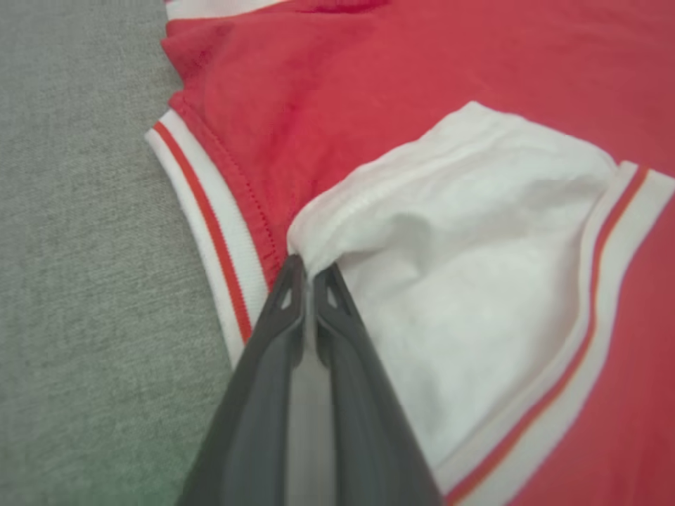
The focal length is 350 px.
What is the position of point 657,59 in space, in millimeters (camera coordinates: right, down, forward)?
(150, -91, 167)

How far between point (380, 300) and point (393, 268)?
10 millimetres

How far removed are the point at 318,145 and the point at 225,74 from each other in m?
0.04

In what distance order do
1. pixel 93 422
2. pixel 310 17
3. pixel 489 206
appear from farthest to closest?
pixel 310 17 → pixel 489 206 → pixel 93 422

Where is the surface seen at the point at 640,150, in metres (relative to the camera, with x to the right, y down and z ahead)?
(0.116, -0.039, 0.139)

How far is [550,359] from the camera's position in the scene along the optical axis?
0.330 ft

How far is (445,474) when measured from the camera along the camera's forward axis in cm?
8.7

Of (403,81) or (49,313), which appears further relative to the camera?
(403,81)

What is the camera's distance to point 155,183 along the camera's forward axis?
0.11 metres

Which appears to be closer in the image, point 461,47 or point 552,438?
point 552,438

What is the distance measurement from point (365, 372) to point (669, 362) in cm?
10.0

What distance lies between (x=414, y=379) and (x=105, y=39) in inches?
7.38

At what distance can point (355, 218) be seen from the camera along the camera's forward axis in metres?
0.10

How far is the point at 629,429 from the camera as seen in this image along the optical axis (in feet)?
0.33

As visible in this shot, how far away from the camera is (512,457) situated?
0.295ft

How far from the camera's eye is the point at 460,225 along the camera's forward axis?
0.339 feet

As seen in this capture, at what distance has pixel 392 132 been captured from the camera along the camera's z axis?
0.417 ft
